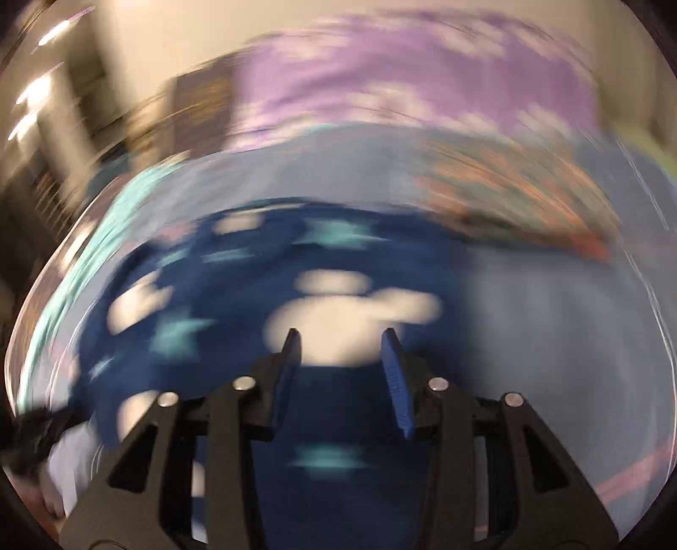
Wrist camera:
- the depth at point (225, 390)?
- 7 cm
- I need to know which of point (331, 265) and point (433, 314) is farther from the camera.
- Point (331, 265)
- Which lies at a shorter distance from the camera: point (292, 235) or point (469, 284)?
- Point (469, 284)
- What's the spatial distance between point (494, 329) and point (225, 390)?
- 20 cm
